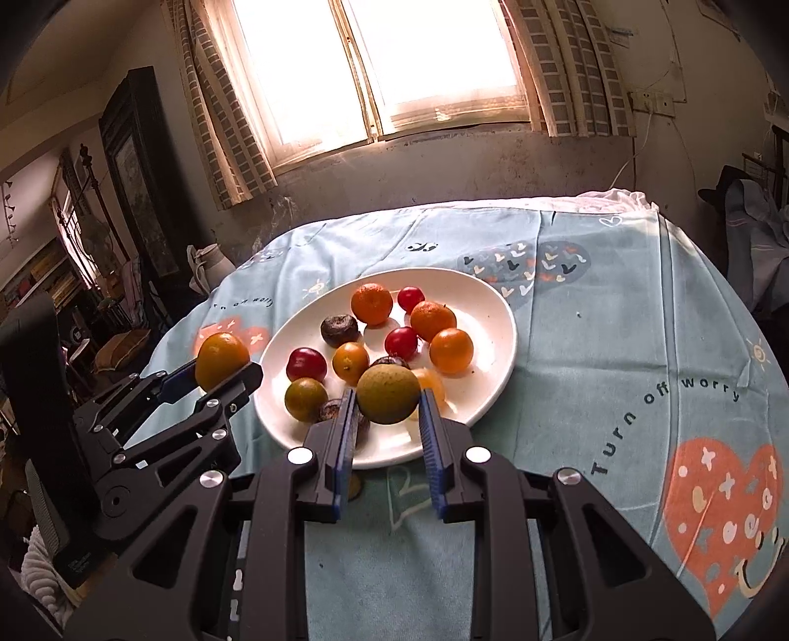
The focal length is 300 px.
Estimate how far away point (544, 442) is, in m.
0.183
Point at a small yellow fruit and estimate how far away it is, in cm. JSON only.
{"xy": [356, 488], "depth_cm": 19.5}
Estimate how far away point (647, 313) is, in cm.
21.9
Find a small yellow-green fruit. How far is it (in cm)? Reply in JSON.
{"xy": [388, 395], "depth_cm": 11.9}
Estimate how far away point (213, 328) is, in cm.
43.7
